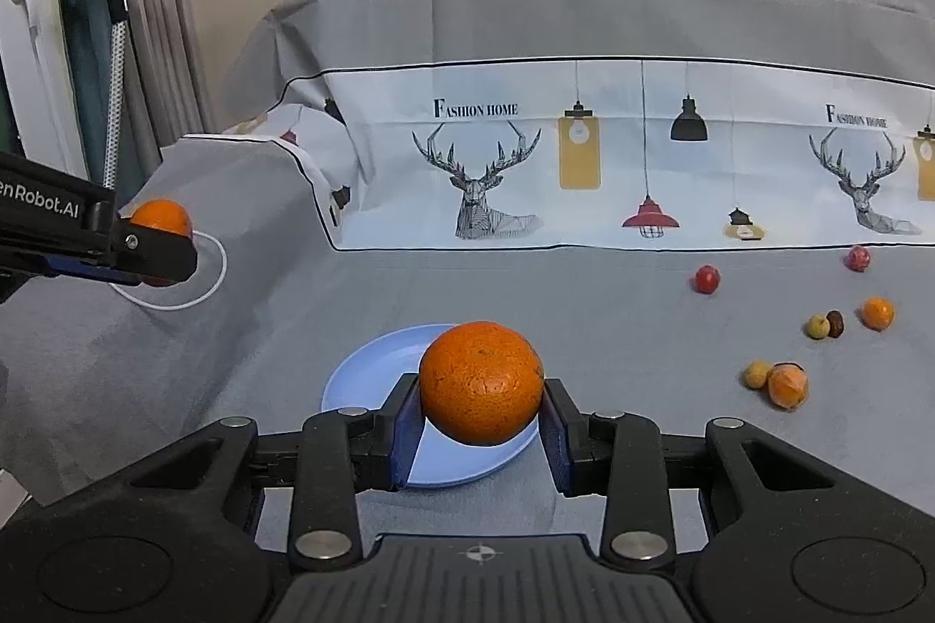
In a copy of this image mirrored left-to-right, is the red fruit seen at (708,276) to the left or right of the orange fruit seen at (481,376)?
left
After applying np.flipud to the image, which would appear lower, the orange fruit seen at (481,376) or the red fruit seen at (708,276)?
the red fruit
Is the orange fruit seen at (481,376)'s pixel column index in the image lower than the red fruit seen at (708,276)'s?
yes
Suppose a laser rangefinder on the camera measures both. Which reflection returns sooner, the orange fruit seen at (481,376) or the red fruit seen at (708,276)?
the orange fruit
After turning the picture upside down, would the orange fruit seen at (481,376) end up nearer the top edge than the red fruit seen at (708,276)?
yes
